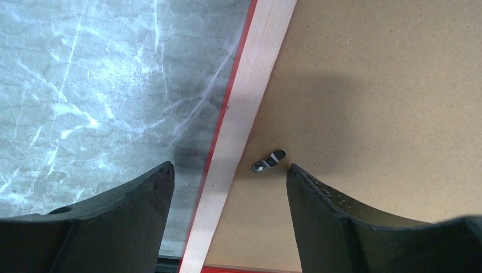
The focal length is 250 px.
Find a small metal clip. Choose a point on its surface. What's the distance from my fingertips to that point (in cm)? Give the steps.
Where the fingertips would meet: at (230, 167), depth: about 14.9 cm
Small metal clip: at (266, 163), depth: about 15.9 cm
Forward = object depth - fingertip depth = 15.9 - 14.9 = 1.0 cm
Right of the fingertips: about 2.3 cm
Down from the fingertips: about -0.1 cm
Total distance = sqrt(forward^2 + right^2 + down^2) = sqrt(1.0^2 + 2.3^2 + (-0.1)^2) = 2.5 cm
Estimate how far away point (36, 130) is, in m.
0.138
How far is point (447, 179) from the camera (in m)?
0.180
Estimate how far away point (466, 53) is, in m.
0.133
